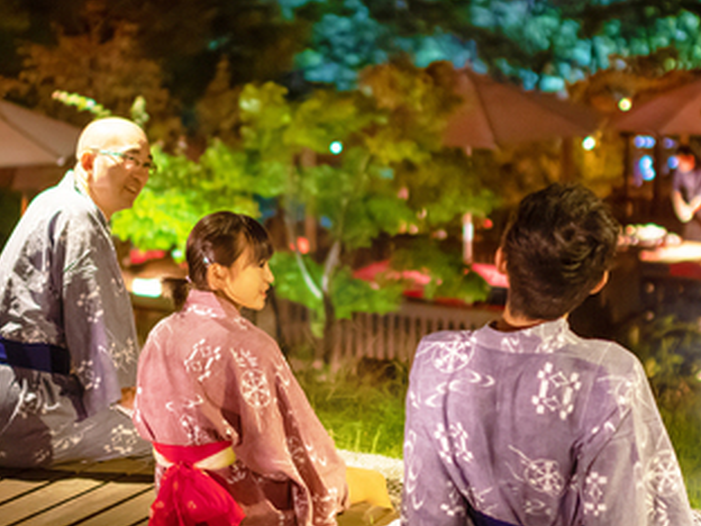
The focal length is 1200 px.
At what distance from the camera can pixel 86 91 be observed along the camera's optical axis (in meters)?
16.9

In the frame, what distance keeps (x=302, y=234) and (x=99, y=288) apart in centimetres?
723

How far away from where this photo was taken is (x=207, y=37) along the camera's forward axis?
18482 millimetres

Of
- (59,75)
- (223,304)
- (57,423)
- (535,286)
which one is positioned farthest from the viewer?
(59,75)

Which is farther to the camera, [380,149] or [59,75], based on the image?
[59,75]

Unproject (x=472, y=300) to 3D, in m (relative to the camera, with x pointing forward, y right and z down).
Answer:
(11.55, 1.18, 0.35)

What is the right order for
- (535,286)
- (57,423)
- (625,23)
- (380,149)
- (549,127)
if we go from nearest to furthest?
(535,286), (57,423), (380,149), (549,127), (625,23)

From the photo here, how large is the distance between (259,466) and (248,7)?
16.2 meters

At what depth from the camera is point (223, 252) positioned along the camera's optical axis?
3908 mm

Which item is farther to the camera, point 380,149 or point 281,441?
point 380,149

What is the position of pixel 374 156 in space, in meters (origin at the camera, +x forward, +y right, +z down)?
(11.06, 0.22, -0.99)

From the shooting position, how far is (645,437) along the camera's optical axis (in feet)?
9.94

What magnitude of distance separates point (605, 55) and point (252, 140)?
12497mm

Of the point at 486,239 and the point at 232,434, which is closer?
the point at 232,434

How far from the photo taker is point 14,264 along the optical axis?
465 cm

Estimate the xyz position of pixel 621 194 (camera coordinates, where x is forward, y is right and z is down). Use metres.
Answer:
(17.07, 3.86, -0.98)

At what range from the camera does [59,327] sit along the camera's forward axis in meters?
4.72

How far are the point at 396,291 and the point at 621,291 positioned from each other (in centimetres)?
252

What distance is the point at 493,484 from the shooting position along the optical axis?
3.13 meters

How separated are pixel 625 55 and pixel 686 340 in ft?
38.9

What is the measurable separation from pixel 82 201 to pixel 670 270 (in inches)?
343

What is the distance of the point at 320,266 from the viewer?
38.0 ft

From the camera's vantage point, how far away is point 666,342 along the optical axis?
10797 millimetres
